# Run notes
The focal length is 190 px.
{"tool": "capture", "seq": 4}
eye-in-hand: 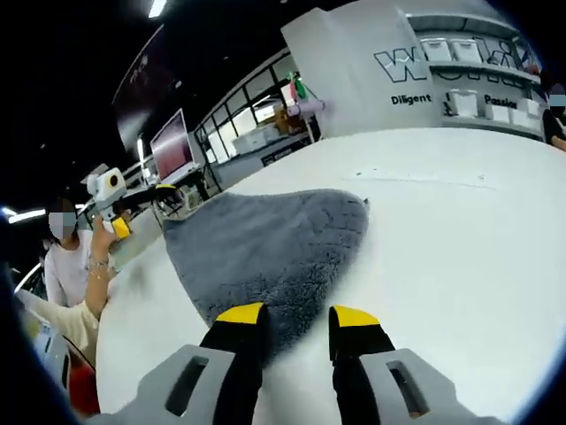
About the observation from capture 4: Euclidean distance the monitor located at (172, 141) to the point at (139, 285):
0.61 m.
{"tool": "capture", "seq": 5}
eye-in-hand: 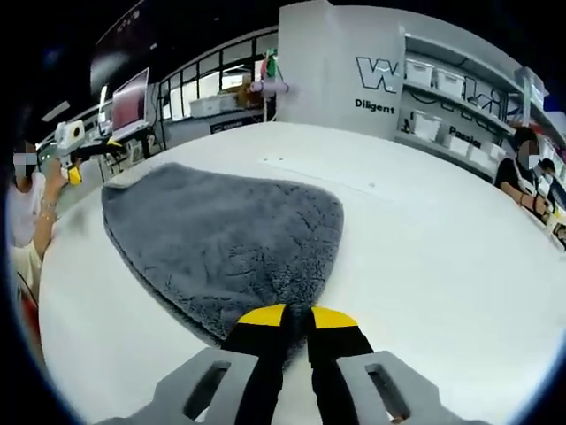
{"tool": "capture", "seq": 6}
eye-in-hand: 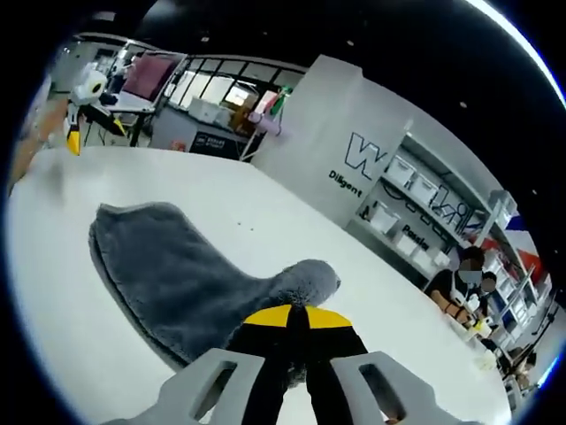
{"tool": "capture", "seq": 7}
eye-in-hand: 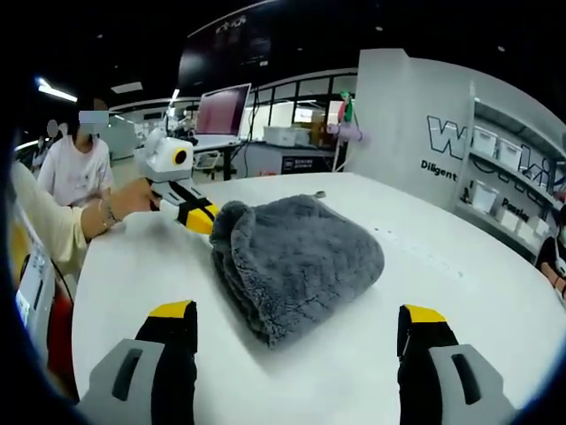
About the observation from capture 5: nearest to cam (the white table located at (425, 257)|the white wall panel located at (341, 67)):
The white table.
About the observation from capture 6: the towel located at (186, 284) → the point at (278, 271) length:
0.20 m.
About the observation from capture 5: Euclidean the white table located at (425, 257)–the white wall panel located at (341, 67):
2.62 m.
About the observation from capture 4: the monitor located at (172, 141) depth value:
0.61 m.
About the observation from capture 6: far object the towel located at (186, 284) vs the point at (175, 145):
The point at (175, 145).
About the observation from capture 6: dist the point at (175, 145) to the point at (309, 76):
2.14 m.
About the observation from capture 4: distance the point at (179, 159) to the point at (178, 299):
0.65 m.
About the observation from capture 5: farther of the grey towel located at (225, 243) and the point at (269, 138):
The point at (269, 138).
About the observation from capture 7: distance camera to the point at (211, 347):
0.14 m.
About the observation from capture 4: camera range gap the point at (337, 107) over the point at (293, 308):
2.04 m.
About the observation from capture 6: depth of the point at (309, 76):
2.22 m.
